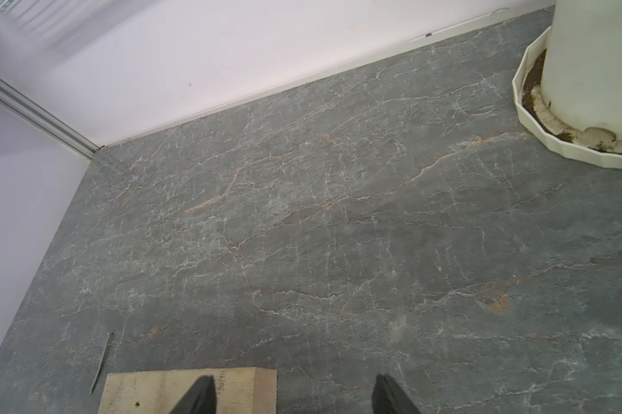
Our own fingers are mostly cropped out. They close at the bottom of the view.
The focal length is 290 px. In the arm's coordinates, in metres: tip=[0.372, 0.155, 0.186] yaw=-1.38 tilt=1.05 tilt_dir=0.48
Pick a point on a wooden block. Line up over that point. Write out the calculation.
Wooden block: pixel (139, 394)
Going straight down, the gripper lands at: (391, 402)
Gap right in the picture ≈ -0.244 m
Gap up in the picture ≈ 0.006 m
Picture right, in the arm's axes = (cos(yaw), sin(yaw)) = (cos(-1.38), sin(-1.38)) = (0.190, -0.982)
Picture up, in the arm's axes = (-sin(yaw), cos(yaw)) = (0.982, 0.190)
Move = gap right × picture right + gap up × picture up = -0.244 × (0.190, -0.982) + 0.006 × (0.982, 0.190) = (-0.040, 0.241) m
Target = tip + move = (0.372, 0.155) + (-0.040, 0.241) = (0.332, 0.396) m
Distance to move = √((-0.040)² + 0.241²) = 0.244 m
Already lined up (within 0.02 m)? 0.244 ≥ 0.02, so no
